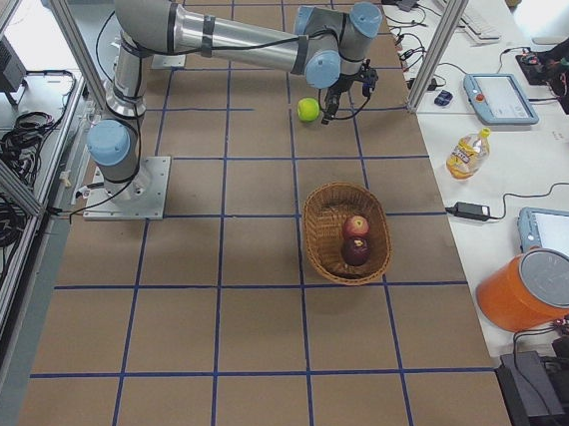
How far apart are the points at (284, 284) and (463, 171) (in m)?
0.804
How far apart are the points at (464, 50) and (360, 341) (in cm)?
152.1
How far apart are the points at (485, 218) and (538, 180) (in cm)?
29.3
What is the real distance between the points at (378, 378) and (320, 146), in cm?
79.0
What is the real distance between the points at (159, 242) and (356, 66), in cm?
74.5
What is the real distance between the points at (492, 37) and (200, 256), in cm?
174.3
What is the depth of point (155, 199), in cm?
119.5
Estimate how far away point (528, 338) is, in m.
1.057
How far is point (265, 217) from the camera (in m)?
1.178
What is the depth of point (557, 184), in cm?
132.8
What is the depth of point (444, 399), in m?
0.908
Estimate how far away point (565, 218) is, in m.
1.214
